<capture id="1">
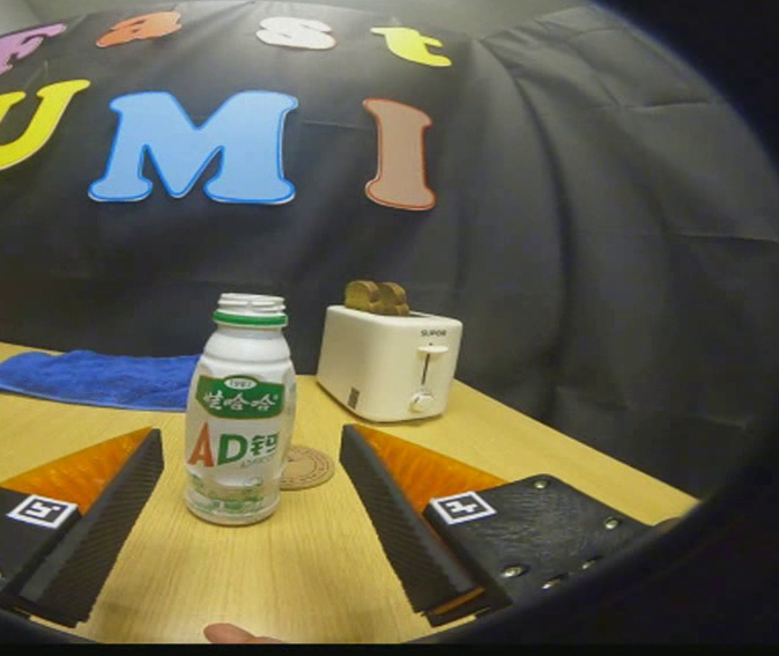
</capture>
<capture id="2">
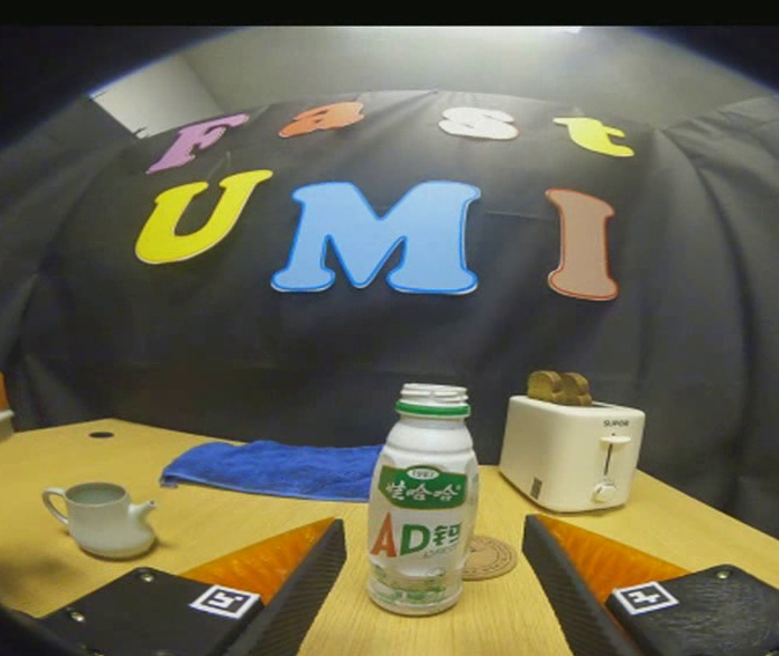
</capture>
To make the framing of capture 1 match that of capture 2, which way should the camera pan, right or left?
left
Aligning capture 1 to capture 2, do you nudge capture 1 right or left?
right
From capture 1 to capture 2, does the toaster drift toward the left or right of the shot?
right
